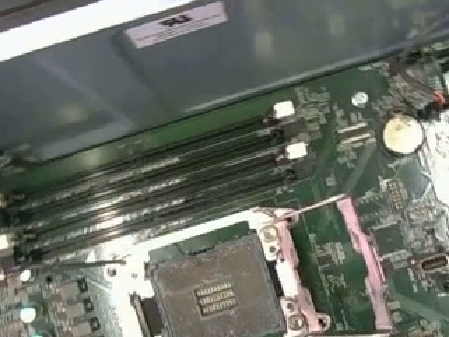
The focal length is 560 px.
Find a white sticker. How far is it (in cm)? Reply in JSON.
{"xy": [199, 18], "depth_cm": 17.1}
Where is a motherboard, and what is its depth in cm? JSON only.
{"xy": [69, 305], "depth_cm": 28.1}
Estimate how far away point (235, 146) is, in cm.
27.9
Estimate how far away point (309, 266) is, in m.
0.285
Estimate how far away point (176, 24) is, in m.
0.171
